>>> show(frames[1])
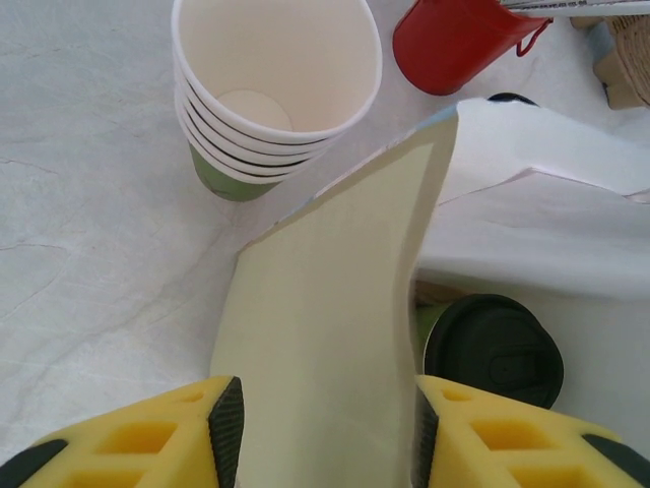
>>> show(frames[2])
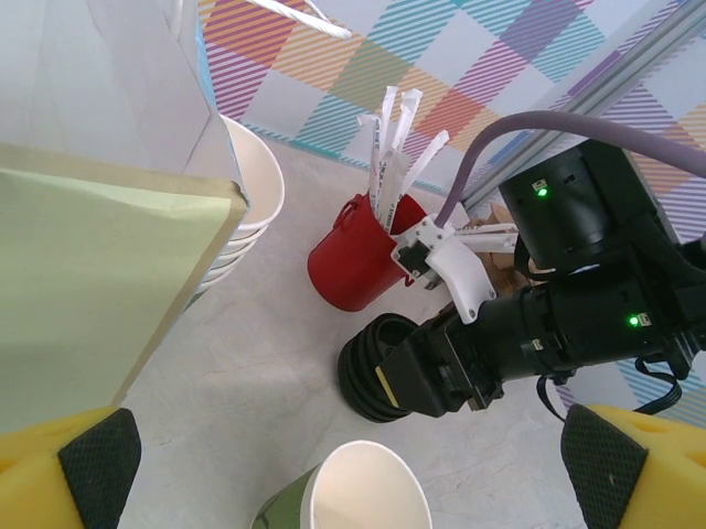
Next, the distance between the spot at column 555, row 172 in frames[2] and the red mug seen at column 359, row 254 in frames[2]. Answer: 0.226m
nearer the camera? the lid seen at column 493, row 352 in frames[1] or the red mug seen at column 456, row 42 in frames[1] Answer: the lid
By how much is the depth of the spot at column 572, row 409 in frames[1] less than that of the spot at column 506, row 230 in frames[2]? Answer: 0.173m
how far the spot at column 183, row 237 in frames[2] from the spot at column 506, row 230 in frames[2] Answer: 0.374m
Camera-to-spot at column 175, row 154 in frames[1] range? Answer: 0.310m
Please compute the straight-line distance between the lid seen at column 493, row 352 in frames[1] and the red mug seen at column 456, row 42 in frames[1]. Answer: 0.251m
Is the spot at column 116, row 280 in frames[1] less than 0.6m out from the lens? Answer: yes
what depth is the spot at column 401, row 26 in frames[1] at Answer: 0.376m
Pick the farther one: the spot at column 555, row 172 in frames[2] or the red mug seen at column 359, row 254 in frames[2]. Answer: the red mug seen at column 359, row 254 in frames[2]
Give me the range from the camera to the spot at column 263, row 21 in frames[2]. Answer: 0.479m
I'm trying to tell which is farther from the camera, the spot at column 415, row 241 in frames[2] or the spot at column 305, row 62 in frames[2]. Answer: the spot at column 305, row 62 in frames[2]
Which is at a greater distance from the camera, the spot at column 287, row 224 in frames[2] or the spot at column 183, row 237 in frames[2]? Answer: the spot at column 287, row 224 in frames[2]
